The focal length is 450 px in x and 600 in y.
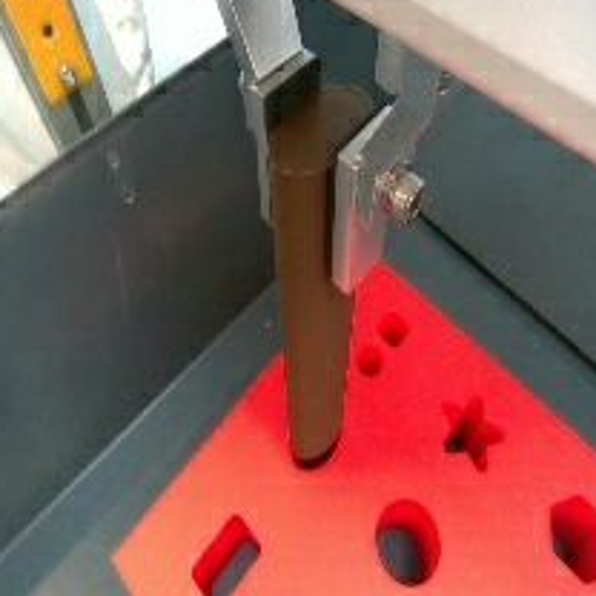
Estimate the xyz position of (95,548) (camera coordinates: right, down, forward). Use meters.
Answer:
(-0.136, 0.126, 0.292)

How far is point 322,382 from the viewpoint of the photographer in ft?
0.607

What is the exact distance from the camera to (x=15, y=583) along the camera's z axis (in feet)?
0.933

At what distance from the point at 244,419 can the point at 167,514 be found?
61mm

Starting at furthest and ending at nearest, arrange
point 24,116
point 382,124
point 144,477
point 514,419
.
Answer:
point 24,116
point 144,477
point 514,419
point 382,124

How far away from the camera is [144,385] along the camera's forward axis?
0.329 m

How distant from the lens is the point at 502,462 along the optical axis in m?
0.258

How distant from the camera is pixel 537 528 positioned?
0.791 feet

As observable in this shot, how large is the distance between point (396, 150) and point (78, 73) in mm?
244

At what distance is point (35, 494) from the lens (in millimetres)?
297

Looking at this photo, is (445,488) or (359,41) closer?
(445,488)

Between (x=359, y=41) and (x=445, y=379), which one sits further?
(x=359, y=41)

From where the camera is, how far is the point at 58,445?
0.975ft

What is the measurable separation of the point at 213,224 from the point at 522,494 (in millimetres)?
239

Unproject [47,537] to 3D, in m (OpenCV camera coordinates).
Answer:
(-0.171, 0.123, 0.297)

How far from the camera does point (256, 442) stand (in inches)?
10.64

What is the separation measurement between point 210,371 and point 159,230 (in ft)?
0.309

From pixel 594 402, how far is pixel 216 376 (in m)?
0.282

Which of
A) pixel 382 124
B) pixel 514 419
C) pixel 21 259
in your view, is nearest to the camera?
pixel 382 124

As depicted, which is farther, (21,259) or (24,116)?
(24,116)

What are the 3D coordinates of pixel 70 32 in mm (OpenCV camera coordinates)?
(-135, -118, 268)

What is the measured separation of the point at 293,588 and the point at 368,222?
17.4 cm

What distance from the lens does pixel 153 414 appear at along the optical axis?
0.334 m
